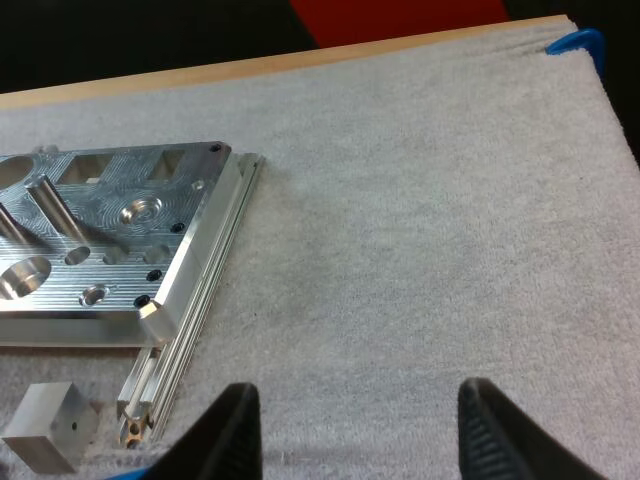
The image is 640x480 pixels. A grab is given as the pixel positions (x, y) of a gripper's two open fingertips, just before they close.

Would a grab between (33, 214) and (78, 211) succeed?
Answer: Yes

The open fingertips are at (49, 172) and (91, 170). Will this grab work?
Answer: No

